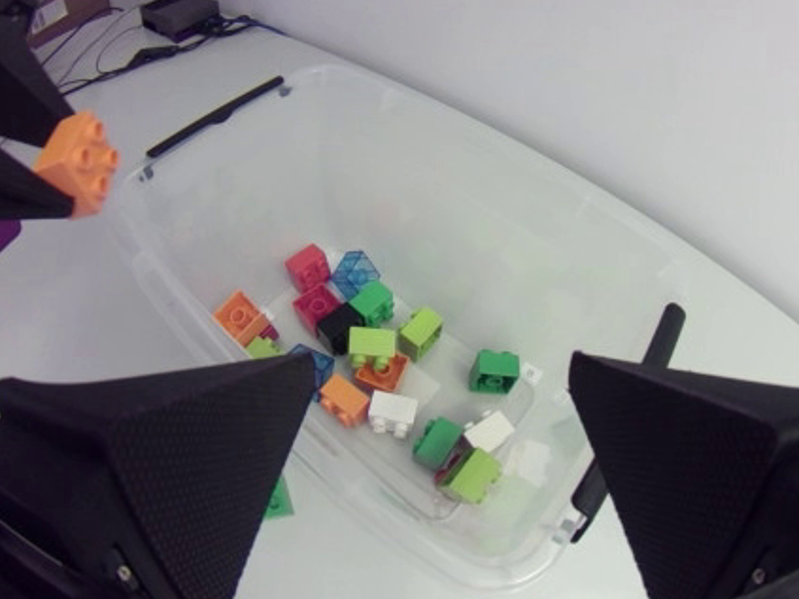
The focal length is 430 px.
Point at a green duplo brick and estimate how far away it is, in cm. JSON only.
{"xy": [441, 433], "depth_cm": 27.2}
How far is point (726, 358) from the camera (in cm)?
37.0
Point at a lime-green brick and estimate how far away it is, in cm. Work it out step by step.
Location: (420, 331)
Edge pixels: (403, 352), (436, 313)
Apparent size = √((436 − 403)² + (352 − 313)²) = 51 px
Physical size ≈ 4.0 cm
Depth = focal length × physical size ÷ apparent size = 430 × 4.0 ÷ 51 = 33.7 cm
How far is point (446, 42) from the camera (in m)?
0.522
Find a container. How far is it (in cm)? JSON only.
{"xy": [361, 169], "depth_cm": 31.1}
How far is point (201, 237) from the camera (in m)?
0.256
